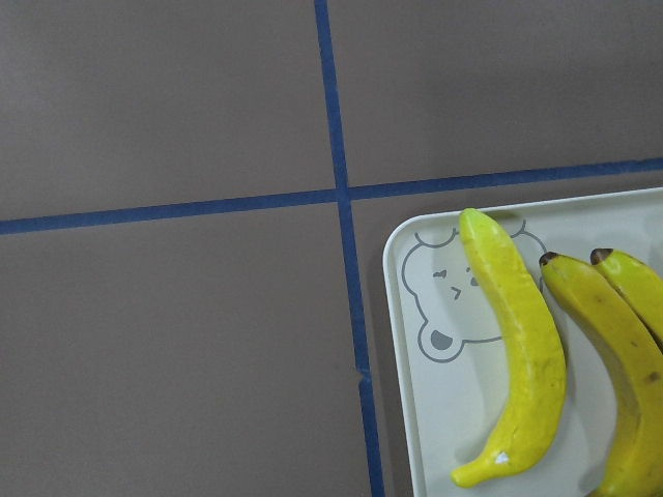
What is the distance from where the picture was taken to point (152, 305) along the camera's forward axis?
34.9 centimetres

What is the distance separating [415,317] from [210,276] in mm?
154

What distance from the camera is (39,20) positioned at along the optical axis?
35.2cm

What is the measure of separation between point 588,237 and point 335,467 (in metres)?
0.260

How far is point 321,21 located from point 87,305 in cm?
27.3

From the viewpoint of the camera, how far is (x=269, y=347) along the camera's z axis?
353 mm

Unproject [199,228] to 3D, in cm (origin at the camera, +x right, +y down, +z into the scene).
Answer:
(-9.7, -1.7, 35.3)

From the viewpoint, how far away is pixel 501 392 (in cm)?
36.3

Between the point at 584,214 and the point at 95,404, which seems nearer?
the point at 95,404

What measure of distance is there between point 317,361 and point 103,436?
0.161 m

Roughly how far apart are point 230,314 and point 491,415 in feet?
0.685

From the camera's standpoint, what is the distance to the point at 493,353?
36.4 cm

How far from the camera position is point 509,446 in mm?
337

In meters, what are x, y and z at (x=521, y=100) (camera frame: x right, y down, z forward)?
(0.146, -0.116, 0.372)

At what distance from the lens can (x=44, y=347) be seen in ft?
1.127

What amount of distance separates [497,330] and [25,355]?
1.133 feet

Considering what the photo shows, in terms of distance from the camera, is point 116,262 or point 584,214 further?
point 584,214

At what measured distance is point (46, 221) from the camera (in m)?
0.347

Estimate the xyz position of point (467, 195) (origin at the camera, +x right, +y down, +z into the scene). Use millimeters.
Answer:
(103, -43, 367)

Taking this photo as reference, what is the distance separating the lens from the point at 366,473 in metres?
0.353
